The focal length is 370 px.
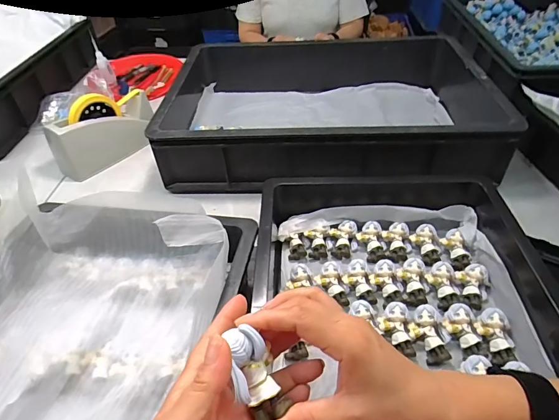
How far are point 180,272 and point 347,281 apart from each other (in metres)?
0.21

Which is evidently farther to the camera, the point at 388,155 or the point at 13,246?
the point at 388,155

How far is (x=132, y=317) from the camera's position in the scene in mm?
409

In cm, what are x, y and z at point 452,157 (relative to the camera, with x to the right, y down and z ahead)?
(26.9, -8.1, 57.6)

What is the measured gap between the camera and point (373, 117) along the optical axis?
771mm

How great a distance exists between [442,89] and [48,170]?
801 millimetres

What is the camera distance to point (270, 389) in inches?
9.29

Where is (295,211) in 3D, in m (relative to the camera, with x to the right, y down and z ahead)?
(0.024, 0.002, 0.561)

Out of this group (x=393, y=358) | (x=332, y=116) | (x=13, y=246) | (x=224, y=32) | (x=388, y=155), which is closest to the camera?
(x=393, y=358)

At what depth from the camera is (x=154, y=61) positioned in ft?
3.26

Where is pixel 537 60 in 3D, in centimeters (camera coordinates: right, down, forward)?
(53.5, -30.9, 77.1)

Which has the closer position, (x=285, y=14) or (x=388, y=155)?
(x=388, y=155)

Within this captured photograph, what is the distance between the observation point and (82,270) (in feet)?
1.63

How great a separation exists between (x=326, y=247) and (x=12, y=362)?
38.3 centimetres

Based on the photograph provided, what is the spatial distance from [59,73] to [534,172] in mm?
1009

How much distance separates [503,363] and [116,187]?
0.63 meters

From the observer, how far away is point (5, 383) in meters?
0.37

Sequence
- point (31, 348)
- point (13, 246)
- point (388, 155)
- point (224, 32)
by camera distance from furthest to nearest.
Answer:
point (224, 32) > point (388, 155) > point (13, 246) > point (31, 348)

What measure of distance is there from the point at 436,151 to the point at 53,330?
55.9cm

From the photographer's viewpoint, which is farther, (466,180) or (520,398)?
(466,180)

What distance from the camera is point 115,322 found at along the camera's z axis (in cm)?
40.6

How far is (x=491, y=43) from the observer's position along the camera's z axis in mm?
724

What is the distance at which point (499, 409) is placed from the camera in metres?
0.24
